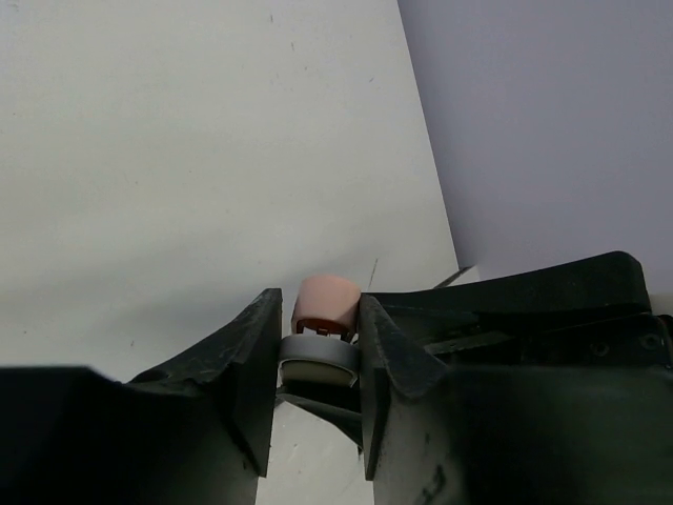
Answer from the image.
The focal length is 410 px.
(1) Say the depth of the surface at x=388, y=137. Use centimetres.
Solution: About 61.5 cm
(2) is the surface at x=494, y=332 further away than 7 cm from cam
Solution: Yes
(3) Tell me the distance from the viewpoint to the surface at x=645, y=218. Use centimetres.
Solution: About 56.9 cm
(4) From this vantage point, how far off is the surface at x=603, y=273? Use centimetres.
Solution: About 14.1 cm
